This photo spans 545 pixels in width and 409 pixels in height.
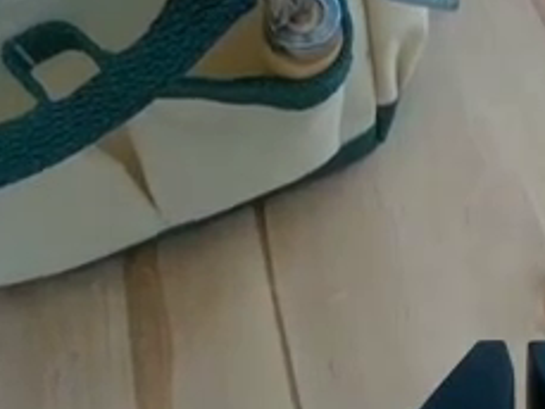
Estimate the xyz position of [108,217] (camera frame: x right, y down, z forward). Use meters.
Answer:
(-0.044, 0.004, 0.233)

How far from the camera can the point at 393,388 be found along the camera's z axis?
0.219 meters

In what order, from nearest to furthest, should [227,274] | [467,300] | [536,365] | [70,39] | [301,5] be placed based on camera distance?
[536,365] < [301,5] < [70,39] < [467,300] < [227,274]

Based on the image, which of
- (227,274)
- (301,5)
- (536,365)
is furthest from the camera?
(227,274)

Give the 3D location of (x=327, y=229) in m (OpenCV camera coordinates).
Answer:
(0.018, 0.008, 0.254)

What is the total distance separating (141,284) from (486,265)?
0.354 ft

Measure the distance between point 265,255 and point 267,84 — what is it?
9.6cm

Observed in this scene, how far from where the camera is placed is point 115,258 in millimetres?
265

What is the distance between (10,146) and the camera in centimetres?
15.9

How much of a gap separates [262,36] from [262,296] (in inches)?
4.17

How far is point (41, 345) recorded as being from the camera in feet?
0.827

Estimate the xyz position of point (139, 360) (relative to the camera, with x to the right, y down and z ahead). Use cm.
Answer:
(-3.8, 4.6, 24.2)

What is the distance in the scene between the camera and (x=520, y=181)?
249mm

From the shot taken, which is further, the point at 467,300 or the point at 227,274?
the point at 227,274

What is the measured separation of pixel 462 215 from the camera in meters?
0.246

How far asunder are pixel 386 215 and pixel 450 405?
17.3 cm

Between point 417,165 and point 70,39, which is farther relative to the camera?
point 417,165

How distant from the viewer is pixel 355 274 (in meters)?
0.243

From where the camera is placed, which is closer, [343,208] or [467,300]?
[467,300]

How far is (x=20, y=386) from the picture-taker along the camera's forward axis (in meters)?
0.246

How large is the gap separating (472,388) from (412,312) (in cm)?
14.8

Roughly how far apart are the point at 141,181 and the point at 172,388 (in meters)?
0.061

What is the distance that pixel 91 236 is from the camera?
0.240 m
